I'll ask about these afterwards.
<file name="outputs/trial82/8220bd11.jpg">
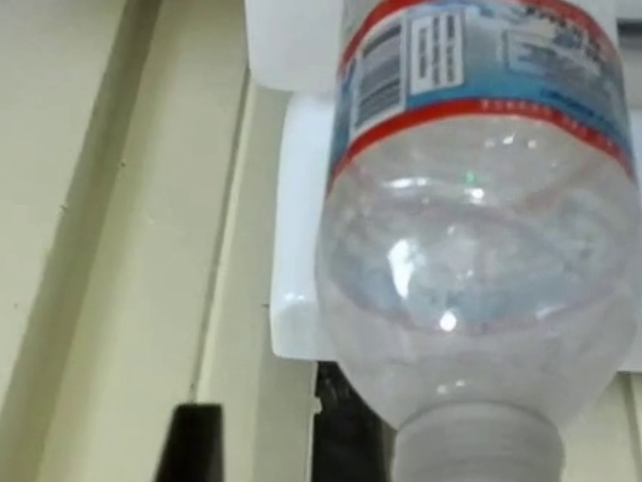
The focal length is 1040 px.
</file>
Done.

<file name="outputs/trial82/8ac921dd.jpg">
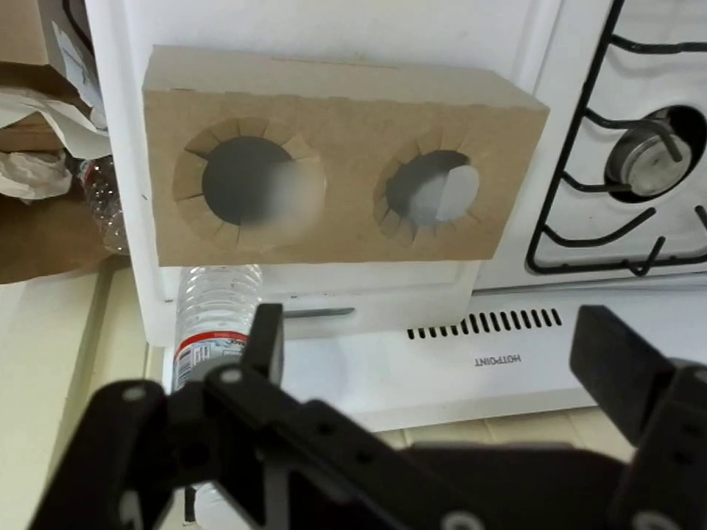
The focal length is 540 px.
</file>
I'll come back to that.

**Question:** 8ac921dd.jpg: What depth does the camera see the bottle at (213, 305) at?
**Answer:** approx. 34.6 centimeters

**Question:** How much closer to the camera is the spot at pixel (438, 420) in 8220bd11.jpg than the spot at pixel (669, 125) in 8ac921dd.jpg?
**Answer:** 31.7 centimeters

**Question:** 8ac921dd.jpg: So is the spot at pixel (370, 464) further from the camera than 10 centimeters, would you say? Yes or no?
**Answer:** no

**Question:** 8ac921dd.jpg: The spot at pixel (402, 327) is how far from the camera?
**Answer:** approx. 51.5 centimeters

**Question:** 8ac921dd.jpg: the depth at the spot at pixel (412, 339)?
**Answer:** approx. 51.6 centimeters

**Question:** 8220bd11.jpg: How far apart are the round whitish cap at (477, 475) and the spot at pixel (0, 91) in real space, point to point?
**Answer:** approx. 41.0 centimeters

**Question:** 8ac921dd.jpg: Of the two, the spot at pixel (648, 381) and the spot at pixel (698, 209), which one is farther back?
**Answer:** the spot at pixel (698, 209)

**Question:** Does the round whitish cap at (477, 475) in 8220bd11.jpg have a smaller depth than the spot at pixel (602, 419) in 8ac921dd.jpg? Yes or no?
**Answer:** yes

